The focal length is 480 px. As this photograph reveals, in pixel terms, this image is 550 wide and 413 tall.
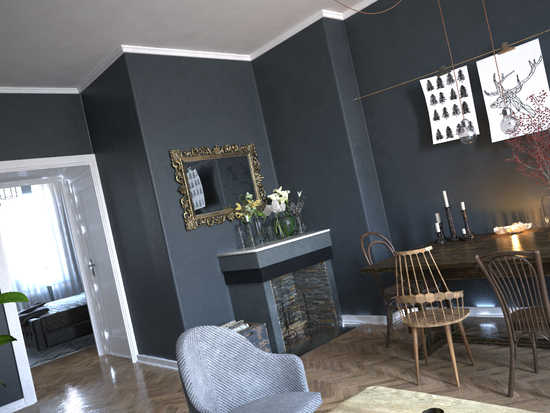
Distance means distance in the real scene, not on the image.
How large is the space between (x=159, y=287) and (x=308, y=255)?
1461 mm

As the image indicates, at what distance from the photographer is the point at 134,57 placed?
435cm

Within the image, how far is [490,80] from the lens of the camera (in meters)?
3.67

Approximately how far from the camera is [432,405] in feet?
4.98

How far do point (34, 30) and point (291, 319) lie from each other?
355cm

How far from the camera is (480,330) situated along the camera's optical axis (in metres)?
3.74

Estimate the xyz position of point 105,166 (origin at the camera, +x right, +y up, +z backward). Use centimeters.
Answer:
(-177, 49, -496)

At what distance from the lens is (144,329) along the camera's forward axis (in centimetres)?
491

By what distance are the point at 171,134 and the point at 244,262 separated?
138 centimetres

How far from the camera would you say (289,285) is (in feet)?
16.9

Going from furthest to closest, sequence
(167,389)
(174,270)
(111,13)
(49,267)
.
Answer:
(49,267) → (174,270) → (167,389) → (111,13)

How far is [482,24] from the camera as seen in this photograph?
373 cm

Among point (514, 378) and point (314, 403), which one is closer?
point (314, 403)

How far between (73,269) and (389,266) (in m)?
7.63

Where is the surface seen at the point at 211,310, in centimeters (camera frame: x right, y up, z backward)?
(-60, -91, -451)

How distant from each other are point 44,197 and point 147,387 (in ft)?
20.3

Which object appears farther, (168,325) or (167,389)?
(168,325)

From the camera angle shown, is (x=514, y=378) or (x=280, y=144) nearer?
(x=514, y=378)

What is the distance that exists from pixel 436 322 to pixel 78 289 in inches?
314

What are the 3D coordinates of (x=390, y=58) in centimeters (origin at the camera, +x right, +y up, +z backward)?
(106, 143, -437)

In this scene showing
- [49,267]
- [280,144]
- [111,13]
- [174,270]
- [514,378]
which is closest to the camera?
[514,378]

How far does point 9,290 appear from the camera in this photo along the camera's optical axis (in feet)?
14.4

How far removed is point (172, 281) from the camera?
432 cm
